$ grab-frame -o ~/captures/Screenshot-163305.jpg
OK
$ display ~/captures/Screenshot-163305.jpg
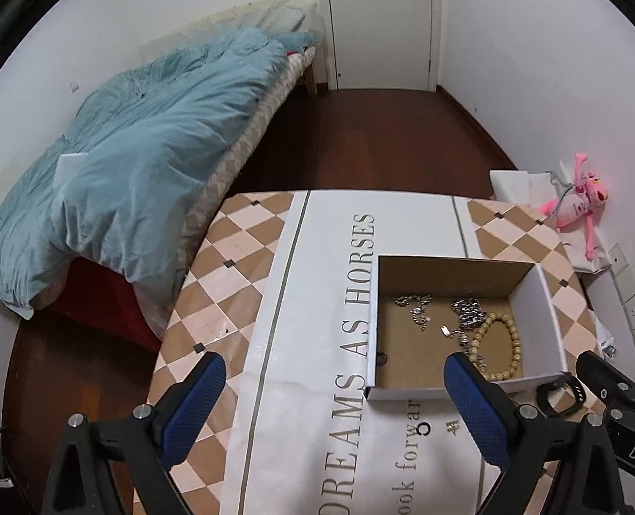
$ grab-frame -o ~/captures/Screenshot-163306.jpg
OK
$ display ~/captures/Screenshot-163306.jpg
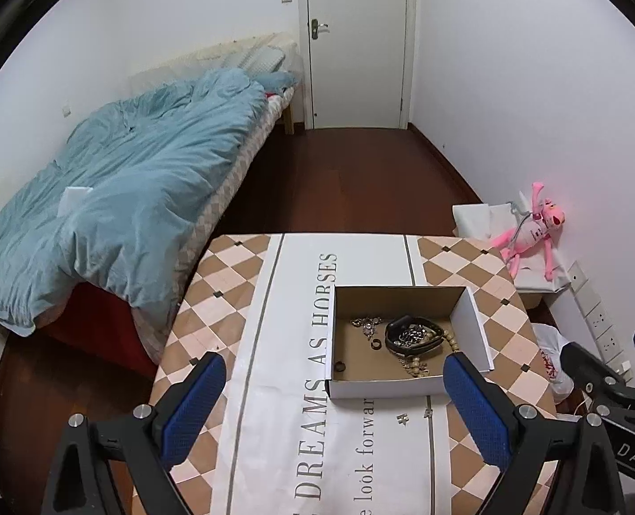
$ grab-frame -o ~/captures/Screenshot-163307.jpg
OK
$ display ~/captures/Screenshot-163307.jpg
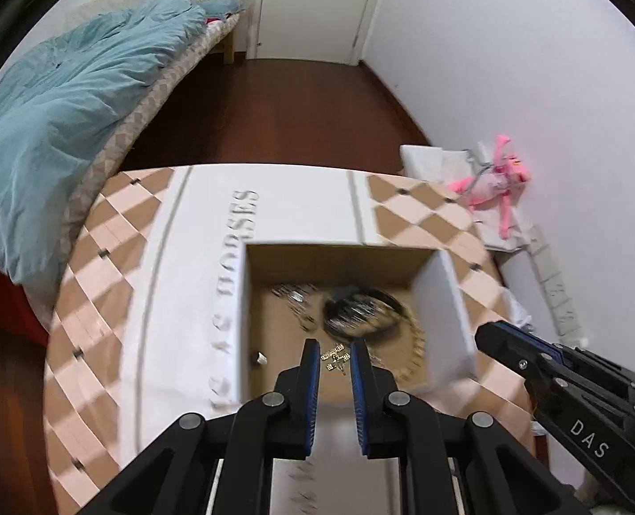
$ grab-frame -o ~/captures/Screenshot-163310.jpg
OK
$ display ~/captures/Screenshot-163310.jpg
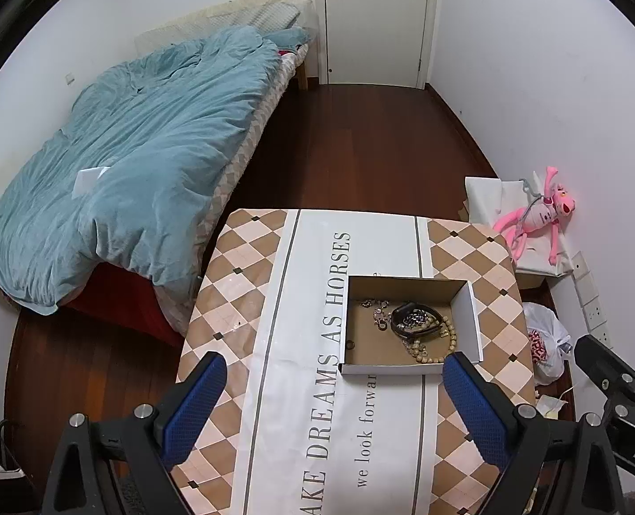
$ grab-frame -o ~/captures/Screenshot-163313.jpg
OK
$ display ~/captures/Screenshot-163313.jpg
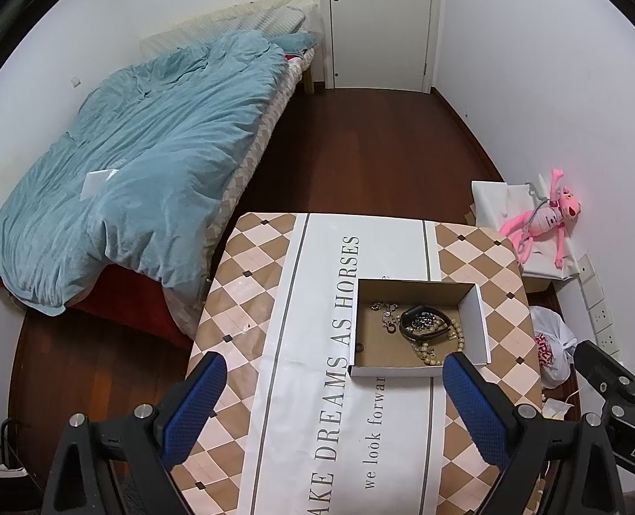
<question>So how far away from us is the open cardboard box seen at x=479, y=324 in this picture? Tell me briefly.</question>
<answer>12.3in, roughly.</answer>
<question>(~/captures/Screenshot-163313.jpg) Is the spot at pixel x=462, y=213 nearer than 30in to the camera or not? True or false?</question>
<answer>false</answer>
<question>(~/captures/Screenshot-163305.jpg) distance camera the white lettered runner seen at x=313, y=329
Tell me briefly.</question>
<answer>Close to 11.1in.</answer>
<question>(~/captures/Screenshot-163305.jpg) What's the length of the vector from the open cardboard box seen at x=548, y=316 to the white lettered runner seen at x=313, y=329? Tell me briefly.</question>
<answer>9.6in</answer>
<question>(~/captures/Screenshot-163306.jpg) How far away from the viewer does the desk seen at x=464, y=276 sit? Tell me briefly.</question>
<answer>Maybe 16.4in.</answer>
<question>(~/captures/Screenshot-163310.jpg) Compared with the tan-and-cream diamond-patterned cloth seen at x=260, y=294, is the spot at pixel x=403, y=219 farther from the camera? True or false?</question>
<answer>true</answer>
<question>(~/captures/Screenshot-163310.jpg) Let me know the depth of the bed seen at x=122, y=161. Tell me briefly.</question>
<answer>16.6in.</answer>
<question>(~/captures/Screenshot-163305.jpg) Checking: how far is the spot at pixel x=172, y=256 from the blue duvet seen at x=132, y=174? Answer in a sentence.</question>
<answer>It's about 5.6in.</answer>
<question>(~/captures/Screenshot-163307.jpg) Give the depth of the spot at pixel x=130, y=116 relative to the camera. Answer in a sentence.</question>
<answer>I'd estimate 16.6in.</answer>
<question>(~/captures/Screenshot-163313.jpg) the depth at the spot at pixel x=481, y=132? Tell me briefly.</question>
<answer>51.1in from the camera.</answer>
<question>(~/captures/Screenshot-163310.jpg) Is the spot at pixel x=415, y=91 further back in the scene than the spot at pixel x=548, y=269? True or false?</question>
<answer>true</answer>
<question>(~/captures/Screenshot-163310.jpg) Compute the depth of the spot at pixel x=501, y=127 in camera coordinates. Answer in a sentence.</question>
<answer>It's roughly 40.2in from the lens.</answer>
